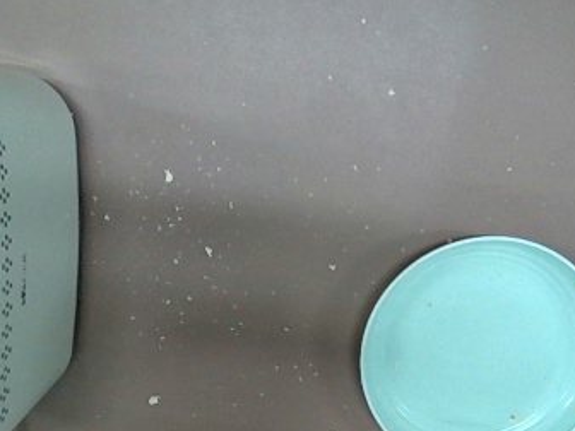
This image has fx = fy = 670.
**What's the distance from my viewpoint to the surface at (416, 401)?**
About 53.5cm from the camera.

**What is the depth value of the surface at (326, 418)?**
Maybe 54.6cm.

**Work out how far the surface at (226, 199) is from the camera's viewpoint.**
About 51.8cm.

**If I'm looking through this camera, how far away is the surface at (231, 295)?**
The camera is 53.0cm from the surface at (231, 295).

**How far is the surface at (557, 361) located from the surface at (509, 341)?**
Looks like 4.4cm.

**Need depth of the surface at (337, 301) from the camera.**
Roughly 53.0cm from the viewpoint.

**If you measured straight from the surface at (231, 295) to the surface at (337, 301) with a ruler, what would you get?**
Approximately 8.5cm.

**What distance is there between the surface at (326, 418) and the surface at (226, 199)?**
Estimated: 20.0cm.

